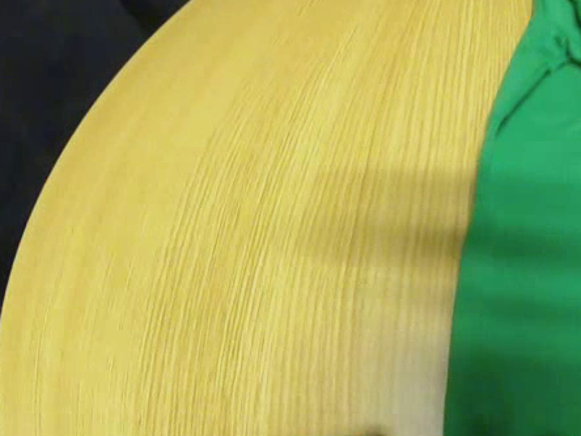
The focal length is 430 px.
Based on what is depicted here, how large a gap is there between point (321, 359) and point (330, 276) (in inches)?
1.66

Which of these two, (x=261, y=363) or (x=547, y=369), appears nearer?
(x=547, y=369)

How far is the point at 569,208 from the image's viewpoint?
0.160 m

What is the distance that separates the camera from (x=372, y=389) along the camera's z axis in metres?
0.156

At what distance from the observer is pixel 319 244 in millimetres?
200

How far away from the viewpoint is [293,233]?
0.209 metres

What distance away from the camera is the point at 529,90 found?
208 mm

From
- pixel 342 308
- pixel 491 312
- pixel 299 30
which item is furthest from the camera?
pixel 299 30

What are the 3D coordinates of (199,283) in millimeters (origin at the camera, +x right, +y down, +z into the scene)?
(-49, 35, 216)

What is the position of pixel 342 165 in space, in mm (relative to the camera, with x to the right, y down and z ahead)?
(26, -31, 221)

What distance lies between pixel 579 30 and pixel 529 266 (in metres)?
0.217

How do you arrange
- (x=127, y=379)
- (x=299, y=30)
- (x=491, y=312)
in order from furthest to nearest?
(x=299, y=30) → (x=127, y=379) → (x=491, y=312)

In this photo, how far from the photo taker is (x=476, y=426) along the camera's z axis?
0.130 metres

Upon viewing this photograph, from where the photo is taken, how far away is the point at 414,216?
0.189 meters

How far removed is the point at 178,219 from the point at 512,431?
21.4cm

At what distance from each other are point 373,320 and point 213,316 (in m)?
0.082

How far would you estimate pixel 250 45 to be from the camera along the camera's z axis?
1.102 feet

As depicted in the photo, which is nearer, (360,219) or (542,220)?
(542,220)

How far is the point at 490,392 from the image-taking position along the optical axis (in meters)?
0.135

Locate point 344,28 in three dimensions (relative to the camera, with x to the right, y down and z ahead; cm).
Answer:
(2.5, -17.1, 30.5)

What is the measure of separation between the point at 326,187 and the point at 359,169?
2.0cm

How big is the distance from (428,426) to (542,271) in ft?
0.293
